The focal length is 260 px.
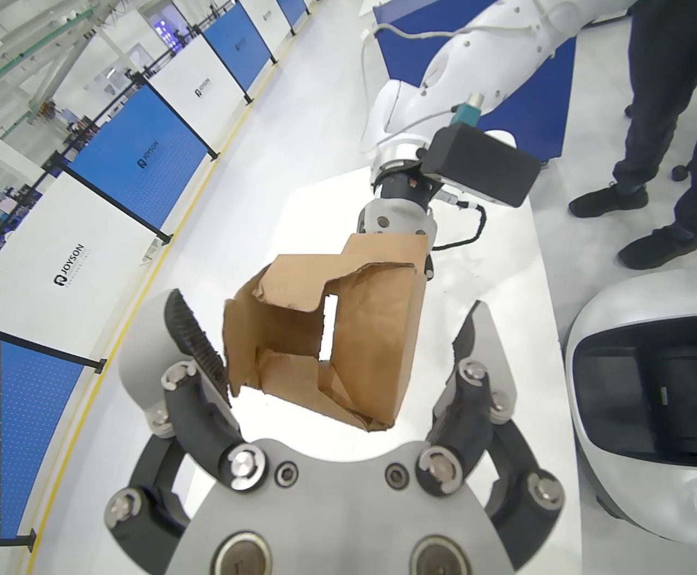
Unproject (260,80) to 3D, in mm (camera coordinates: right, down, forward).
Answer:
(-1235, -3350, 3951)

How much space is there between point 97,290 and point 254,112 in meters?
2.953

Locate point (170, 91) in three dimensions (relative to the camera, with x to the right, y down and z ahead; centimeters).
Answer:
(-192.8, -230.4, 280.5)

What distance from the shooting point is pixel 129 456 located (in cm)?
152.0

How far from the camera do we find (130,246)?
2465 millimetres

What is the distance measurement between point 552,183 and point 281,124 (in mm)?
2709

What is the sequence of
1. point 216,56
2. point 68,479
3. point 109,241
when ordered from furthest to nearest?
point 216,56
point 109,241
point 68,479

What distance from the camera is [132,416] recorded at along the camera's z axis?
66.21 inches

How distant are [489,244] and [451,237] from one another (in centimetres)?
6.6

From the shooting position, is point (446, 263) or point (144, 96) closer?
point (446, 263)

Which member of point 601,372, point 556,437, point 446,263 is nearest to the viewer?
point 556,437

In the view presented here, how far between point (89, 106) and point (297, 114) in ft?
15.238

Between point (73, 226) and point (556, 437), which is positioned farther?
point (73, 226)

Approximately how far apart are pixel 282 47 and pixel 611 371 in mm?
6144

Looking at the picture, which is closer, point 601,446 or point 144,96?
point 601,446

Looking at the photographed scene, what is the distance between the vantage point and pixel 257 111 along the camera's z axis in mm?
3460

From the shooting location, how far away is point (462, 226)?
1.546ft

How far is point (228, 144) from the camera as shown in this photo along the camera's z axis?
3357mm

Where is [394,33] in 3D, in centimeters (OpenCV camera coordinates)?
(18.5, -86.6, 81.6)

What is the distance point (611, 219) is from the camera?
0.947 meters

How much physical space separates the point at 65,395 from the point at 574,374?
3.143 metres

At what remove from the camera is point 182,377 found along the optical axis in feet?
0.271

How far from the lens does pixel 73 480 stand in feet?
5.432
